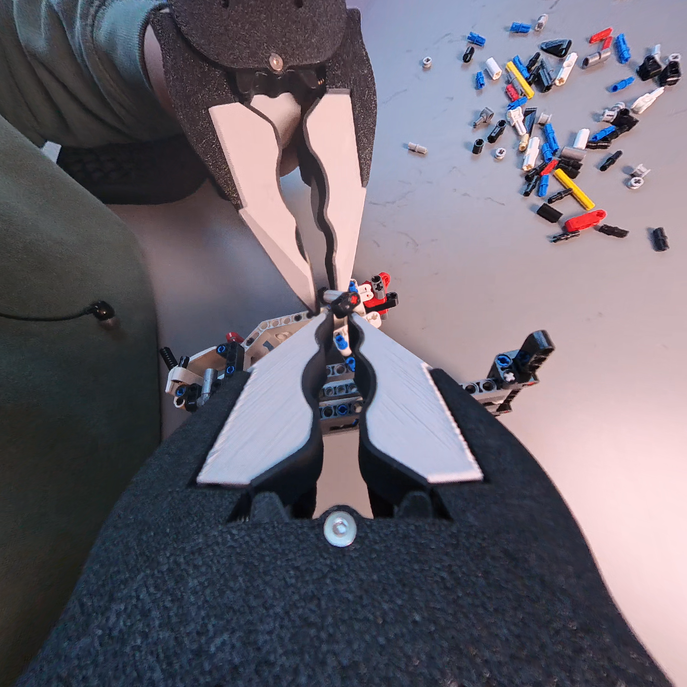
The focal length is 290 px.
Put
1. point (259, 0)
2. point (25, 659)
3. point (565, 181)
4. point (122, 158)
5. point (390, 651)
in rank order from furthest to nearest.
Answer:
1. point (122, 158)
2. point (565, 181)
3. point (25, 659)
4. point (259, 0)
5. point (390, 651)

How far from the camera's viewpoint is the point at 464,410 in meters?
0.081

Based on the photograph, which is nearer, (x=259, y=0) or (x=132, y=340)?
(x=259, y=0)

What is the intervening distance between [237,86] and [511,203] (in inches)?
7.95

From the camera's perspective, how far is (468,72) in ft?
0.834

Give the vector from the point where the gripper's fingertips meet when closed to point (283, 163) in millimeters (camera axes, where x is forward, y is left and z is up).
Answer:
(27, 37, 97)

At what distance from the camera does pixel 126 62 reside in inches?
7.52

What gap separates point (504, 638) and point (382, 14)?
1.449 ft

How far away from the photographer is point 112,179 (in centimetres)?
28.4

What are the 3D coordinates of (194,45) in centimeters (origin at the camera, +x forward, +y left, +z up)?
(11.5, 5.9, 11.9)

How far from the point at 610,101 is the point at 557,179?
0.250ft

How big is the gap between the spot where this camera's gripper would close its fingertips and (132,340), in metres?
0.201

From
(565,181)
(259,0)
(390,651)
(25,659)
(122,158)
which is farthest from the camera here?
(122,158)

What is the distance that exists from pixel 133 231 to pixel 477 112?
34.0 cm

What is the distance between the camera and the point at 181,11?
0.368 ft

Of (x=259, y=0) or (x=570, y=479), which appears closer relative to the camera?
(x=259, y=0)

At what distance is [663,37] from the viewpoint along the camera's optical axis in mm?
227

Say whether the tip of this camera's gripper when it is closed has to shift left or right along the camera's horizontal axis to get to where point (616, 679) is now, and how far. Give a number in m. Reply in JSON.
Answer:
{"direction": "right", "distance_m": 0.035}

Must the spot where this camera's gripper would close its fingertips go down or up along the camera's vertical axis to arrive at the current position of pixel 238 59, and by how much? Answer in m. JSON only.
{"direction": "up", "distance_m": 0.104}

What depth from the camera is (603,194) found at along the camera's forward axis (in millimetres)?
212

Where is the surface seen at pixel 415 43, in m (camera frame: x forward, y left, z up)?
(0.271, -0.068, 0.282)

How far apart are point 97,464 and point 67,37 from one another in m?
0.302

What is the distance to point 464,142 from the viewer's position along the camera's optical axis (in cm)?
24.2

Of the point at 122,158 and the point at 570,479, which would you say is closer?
the point at 570,479

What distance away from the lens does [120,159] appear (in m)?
0.282

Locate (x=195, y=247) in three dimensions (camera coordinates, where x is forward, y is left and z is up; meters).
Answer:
(0.273, 0.140, 0.091)

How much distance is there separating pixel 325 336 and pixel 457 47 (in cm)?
32.1
